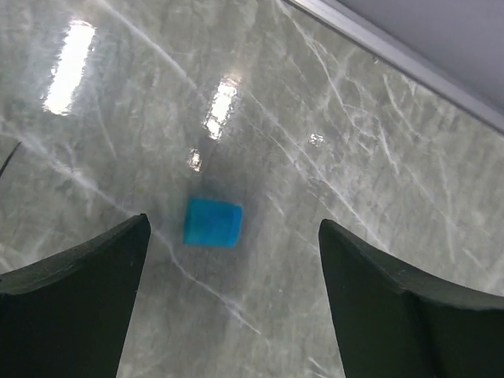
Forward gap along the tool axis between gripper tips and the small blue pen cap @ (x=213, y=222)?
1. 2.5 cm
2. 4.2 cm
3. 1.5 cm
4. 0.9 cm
1
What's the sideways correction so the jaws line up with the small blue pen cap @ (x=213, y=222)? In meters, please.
left: 0.014 m
